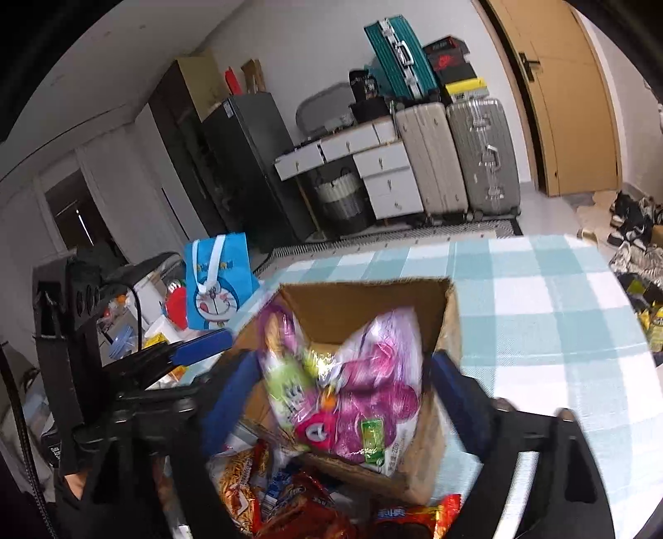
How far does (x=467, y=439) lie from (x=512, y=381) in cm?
19.3

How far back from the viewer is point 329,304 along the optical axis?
288 millimetres

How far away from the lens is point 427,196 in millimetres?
1627

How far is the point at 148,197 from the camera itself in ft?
8.714

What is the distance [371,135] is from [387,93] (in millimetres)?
346

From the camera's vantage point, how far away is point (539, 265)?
314 mm

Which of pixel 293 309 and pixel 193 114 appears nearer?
pixel 293 309

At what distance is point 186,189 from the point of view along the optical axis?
259.4 cm

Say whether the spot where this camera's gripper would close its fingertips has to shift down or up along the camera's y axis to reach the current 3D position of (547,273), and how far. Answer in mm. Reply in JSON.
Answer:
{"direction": "up", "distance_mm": 57}

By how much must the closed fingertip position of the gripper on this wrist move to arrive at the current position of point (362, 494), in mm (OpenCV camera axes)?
(16, 146, 41)

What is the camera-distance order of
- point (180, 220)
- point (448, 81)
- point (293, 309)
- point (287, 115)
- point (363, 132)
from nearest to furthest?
1. point (293, 309)
2. point (448, 81)
3. point (363, 132)
4. point (287, 115)
5. point (180, 220)

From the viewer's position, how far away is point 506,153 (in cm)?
116.6

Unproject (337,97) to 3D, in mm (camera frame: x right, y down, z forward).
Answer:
(-51, -1599, 1712)

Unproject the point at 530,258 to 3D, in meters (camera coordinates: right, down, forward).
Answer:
(0.306, -0.047, 0.335)

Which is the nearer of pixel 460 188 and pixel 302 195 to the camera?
pixel 460 188

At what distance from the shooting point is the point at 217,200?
255.5cm

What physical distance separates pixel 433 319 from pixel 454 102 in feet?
5.390

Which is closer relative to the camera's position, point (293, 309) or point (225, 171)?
point (293, 309)

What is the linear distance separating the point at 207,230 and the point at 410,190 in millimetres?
2581

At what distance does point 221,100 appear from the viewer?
183.8cm

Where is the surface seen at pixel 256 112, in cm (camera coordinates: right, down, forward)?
(-78.0, -156.6, 179.7)

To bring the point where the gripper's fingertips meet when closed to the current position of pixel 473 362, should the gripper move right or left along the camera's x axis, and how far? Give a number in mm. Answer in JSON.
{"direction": "right", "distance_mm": 143}

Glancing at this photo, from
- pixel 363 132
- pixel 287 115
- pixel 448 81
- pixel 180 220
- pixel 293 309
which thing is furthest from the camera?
pixel 180 220

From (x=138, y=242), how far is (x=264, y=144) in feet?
7.796

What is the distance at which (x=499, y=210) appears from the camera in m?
1.413

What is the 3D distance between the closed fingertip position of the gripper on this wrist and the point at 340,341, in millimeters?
195

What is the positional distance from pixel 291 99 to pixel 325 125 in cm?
47.4
